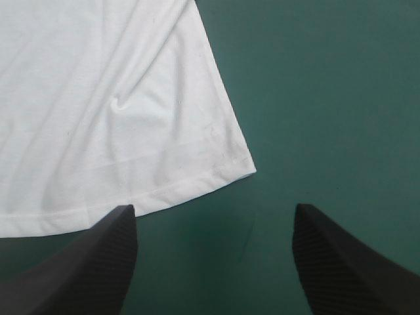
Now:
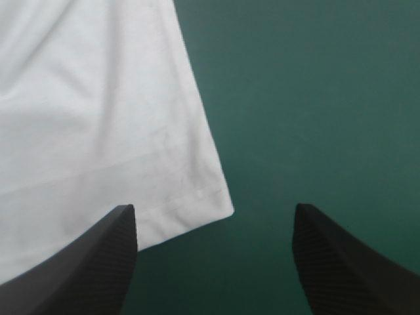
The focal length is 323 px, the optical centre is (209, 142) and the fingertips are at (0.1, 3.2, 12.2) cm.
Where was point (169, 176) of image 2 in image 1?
[215, 152]
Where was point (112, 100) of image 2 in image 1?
[179, 109]
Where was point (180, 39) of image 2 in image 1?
[217, 72]
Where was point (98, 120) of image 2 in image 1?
[171, 120]
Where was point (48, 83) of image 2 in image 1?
[144, 100]
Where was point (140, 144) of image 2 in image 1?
[196, 134]
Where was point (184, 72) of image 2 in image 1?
[221, 91]
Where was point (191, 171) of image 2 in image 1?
[228, 149]
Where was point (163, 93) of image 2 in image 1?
[209, 104]
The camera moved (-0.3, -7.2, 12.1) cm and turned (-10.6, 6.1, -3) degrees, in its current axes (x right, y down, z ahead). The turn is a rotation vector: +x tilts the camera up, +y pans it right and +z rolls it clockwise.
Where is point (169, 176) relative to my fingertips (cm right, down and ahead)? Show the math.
In image 1: (215, 152)
Lens distortion: small
Without the rotation = (215, 152) rotated by (10.6, -6.1, 3) degrees = (181, 91)
Parallax in y = 91 − 176 = -85 px
Pixels from centre = 91 − 142 = -51 px
Depth = (focal length × move down − pixels from centre × move ahead) / parallax = (323 × (-7.2) − (-51) × 12.1) / (-85) = (-2325.6 − (-617.1)) / (-85) = -1708.5 / (-85) = 20.1 cm
Right of the camera = (x − centre x) × depth / focal length = (169 − 209) × 20.1 / 323 = -2.5 cm
Down from the camera = (y − centre y) × depth / focal length = (176 − 142) × 20.1 / 323 = 2.1 cm
From the fingertips = (right, down, depth) − fingertips = (-2.5, 2.1, 20.1) − (0.1, 3.2, 12.2) = (-2.6, -1.1, 7.9) cm
Between the fingers? no
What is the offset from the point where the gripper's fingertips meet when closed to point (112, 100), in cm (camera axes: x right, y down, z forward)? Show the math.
In image 1: (179, 109)
Lens distortion: small
Without the rotation = (179, 109) rotated by (10.6, -6.1, 3) degrees = (145, 43)
Parallax in y = 43 − 100 = -57 px
Pixels from centre = 43 − 142 = -99 px
Depth = (focal length × move down − pixels from centre × move ahead) / parallax = (323 × (-7.2) − (-99) × 12.1) / (-57) = (-2325.6 − (-1197.9)) / (-57) = -1127.7 / (-57) = 19.8 cm
Right of the camera = (x − centre x) × depth / focal length = (112 − 209) × 19.8 / 323 = -5.9 cm
Down from the camera = (y − centre y) × depth / focal length = (100 − 142) × 19.8 / 323 = -2.6 cm
From the fingertips = (right, down, depth) − fingertips = (-5.9, -2.6, 19.8) − (0.1, 3.2, 12.2) = (-6.0, -5.8, 7.6) cm
Between the fingers? no
